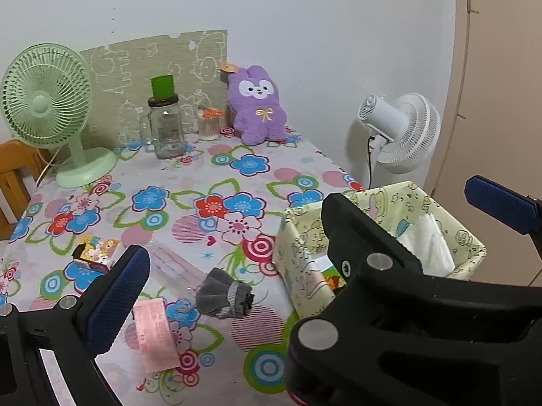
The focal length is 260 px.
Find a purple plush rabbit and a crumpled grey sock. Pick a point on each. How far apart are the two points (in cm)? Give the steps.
Purple plush rabbit: at (257, 106), depth ≈ 61.9 cm
Crumpled grey sock: at (225, 293), depth ≈ 24.8 cm
Gap in the image plane ≈ 28.9 cm
Depth gap = 61.9 − 24.8 = 37.1 cm
Total distance = √(gap in the image plane² + depth gap²) = √(28.9² + 37.1²) = 47.0 cm
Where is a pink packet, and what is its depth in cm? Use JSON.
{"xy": [155, 334], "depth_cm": 22.5}
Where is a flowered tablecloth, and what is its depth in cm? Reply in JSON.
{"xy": [177, 198], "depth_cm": 45.2}
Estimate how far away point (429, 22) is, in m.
0.785
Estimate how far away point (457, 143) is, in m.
0.964
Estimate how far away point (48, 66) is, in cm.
32.4
